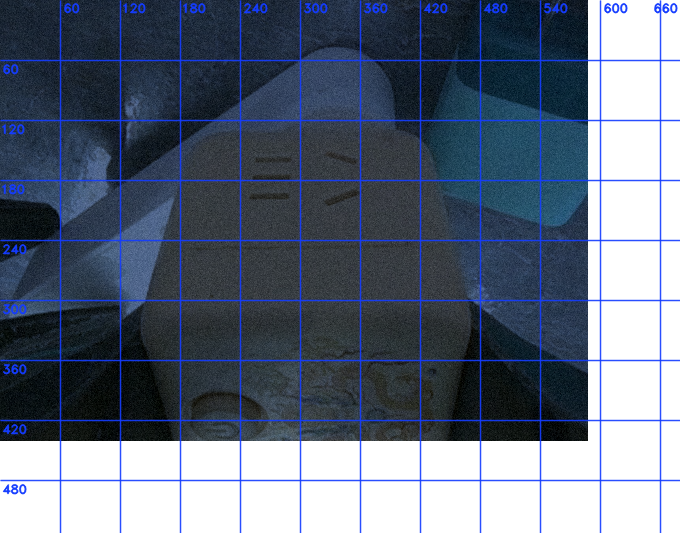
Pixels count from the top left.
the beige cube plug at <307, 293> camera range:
10 cm
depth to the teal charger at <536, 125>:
13 cm
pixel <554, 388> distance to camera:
8 cm
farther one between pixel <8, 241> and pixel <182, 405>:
Pixel <8, 241>
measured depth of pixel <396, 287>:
10 cm
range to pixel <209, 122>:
19 cm
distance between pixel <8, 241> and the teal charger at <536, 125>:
15 cm
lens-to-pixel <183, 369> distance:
11 cm
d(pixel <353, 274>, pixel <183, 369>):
3 cm
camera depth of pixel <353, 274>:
11 cm
